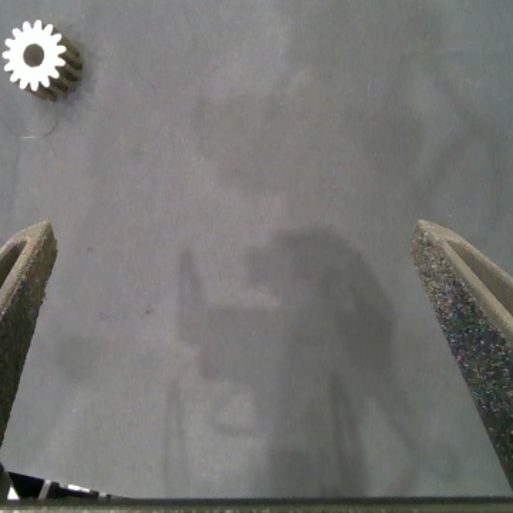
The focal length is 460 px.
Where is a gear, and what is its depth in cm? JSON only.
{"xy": [43, 57], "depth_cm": 28.8}
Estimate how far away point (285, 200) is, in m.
0.28
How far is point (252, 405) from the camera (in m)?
0.29
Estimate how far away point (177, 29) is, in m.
0.29
